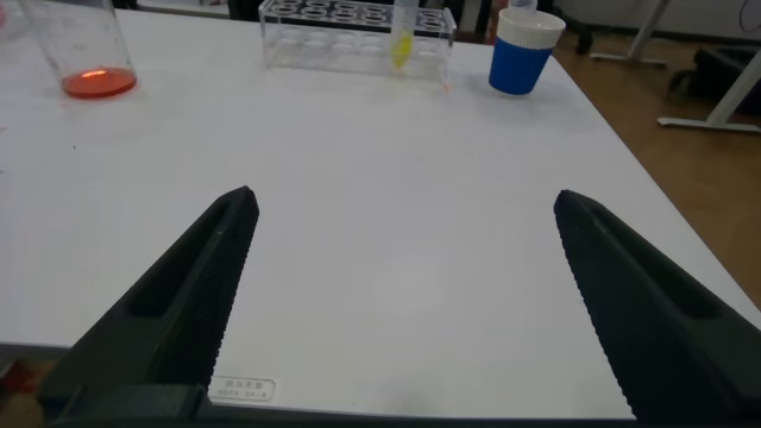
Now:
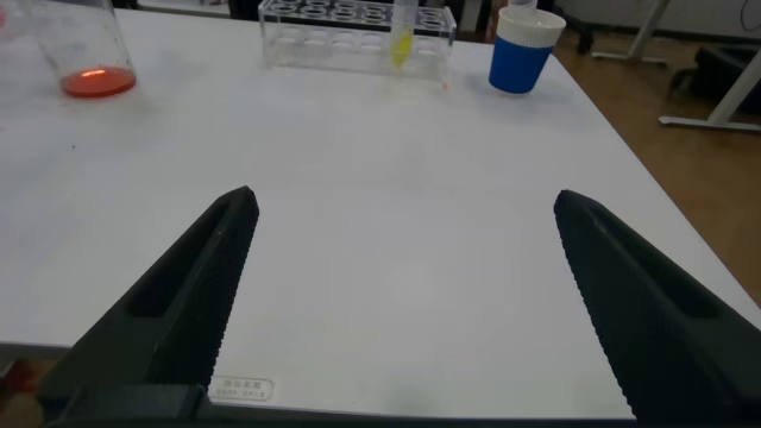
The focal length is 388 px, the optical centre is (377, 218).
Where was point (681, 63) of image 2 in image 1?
[680, 64]
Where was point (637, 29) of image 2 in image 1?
[637, 30]
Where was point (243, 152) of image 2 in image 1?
[243, 153]
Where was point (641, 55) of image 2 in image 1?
[640, 56]
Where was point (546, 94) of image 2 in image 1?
[546, 95]
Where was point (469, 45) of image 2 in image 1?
[468, 46]
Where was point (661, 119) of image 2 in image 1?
[660, 120]
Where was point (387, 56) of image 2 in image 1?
[387, 57]
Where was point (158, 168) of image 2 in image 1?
[159, 168]
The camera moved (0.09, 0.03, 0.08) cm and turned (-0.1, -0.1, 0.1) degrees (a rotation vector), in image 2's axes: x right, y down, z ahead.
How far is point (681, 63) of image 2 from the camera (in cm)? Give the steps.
Same point in image 1: (680, 64)
Lens distortion: small
Without the rotation = (680, 64) rotated by (0.1, 0.1, -0.1) degrees = (681, 62)
Shift in y = 62 − 63 = -1 px, too small to triangulate
Estimated depth ≈ 282.2 cm
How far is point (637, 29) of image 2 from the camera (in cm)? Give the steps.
Same point in image 1: (637, 30)
Lens distortion: small
Without the rotation = (637, 30) rotated by (0.1, 0.1, -0.1) degrees = (638, 28)
Shift in x = 638 − 637 = 1 px, too small to triangulate
Estimated depth ≈ 324.9 cm
